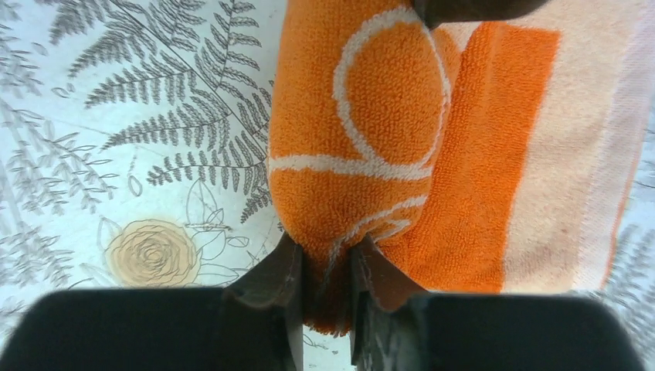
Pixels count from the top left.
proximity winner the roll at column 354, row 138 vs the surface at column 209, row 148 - the roll at column 354, row 138
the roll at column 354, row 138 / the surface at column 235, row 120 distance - 0.071 meters
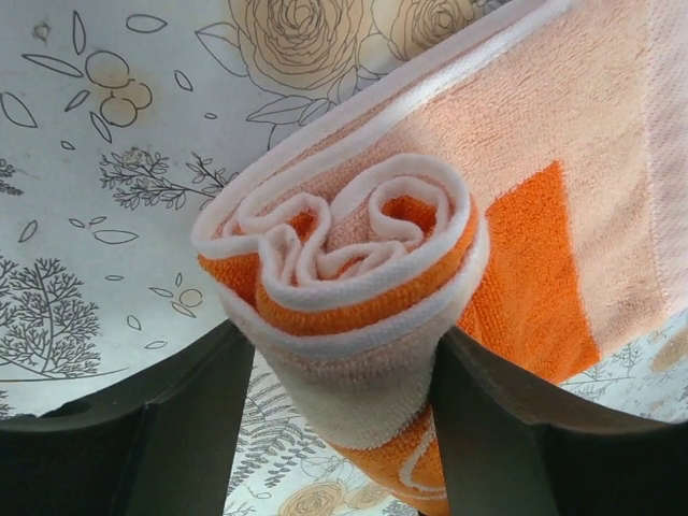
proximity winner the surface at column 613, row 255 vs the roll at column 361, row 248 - the roll at column 361, row 248
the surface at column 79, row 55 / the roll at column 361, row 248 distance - 0.081 meters
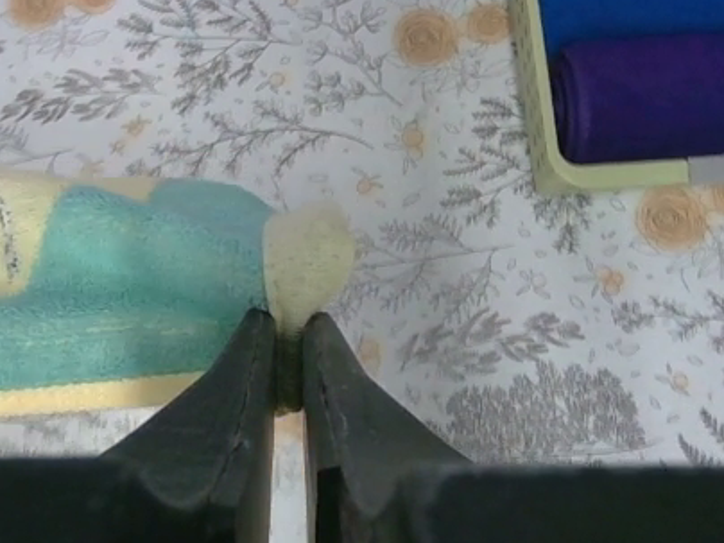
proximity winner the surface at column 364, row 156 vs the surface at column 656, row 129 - the surface at column 656, row 129
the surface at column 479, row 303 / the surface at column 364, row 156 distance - 0.112 meters
